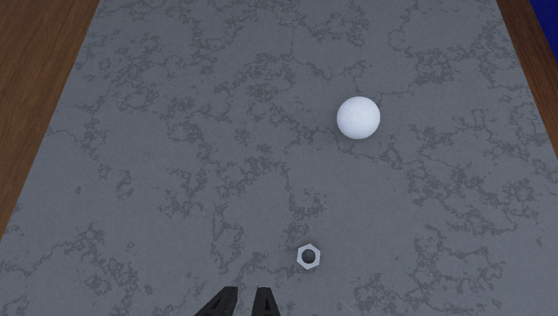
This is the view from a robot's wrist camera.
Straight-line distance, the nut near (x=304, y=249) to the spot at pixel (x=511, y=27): 162.2 centimeters.
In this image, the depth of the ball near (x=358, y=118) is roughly 38.1 centimeters.
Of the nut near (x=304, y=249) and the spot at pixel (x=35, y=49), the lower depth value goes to the nut near (x=304, y=249).
